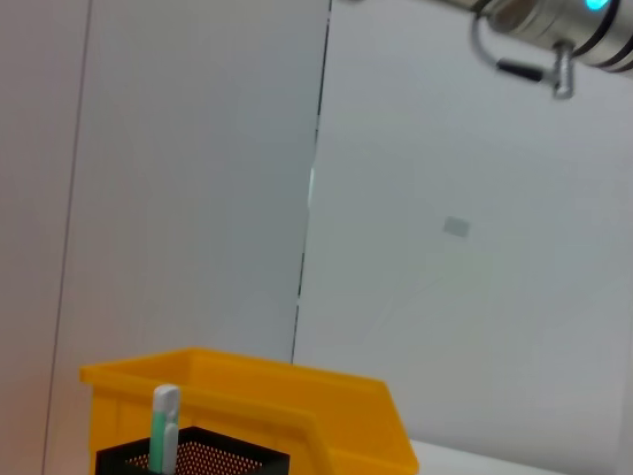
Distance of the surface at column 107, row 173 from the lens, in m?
0.588 meters.
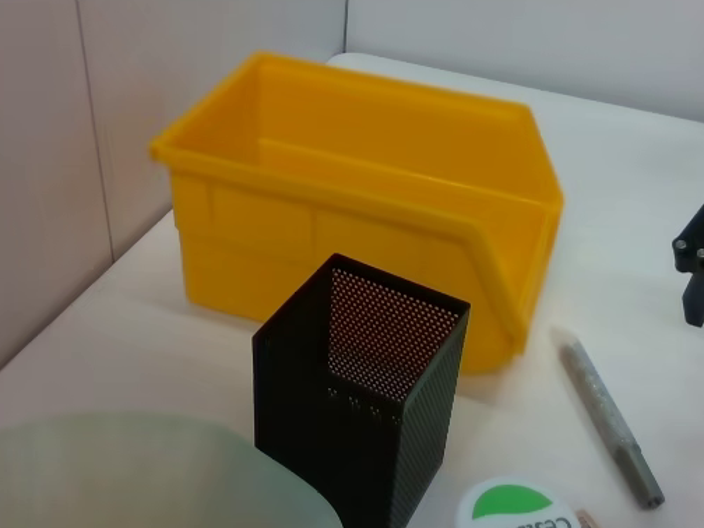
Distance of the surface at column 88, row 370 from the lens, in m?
0.485 meters.
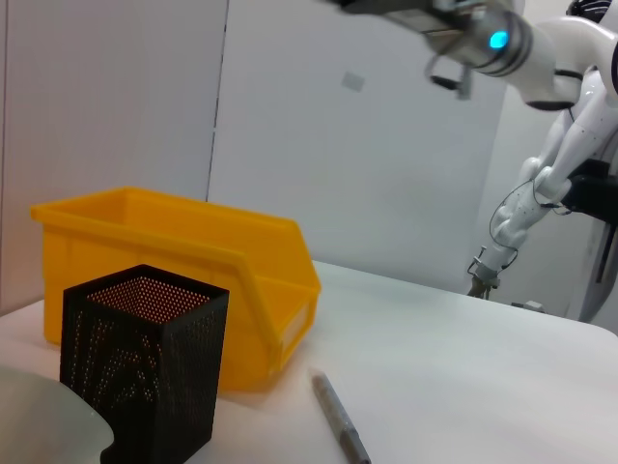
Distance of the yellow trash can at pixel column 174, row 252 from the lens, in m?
0.443 meters.
